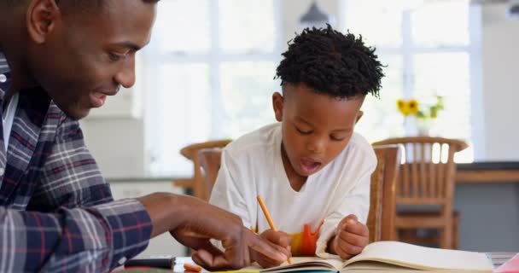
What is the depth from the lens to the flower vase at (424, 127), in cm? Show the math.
Edge pixels: (424, 119), (424, 136)
Actual size across the line of sight ≈ 10.4 cm
Size in the image = 136 - 119 = 17 px
Focal length ≈ 710 px
Depth = focal length × actual size / size in the image = 710 × 10.4 / 17 = 434.4 cm
